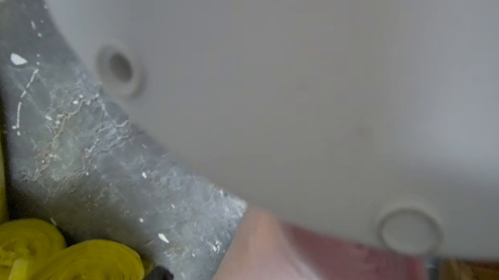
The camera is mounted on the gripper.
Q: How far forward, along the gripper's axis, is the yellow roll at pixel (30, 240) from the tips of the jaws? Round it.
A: 2 in
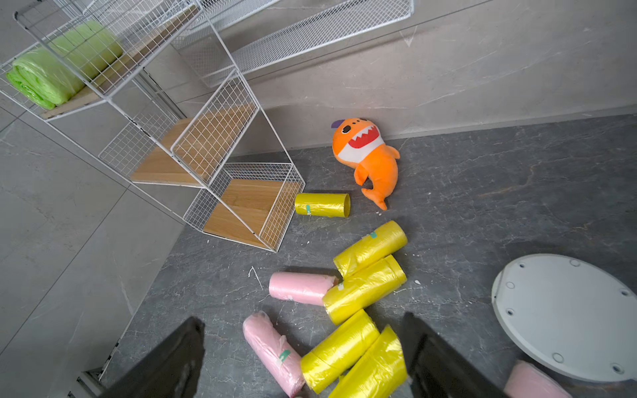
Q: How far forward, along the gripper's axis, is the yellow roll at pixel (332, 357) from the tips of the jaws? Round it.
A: 6 in
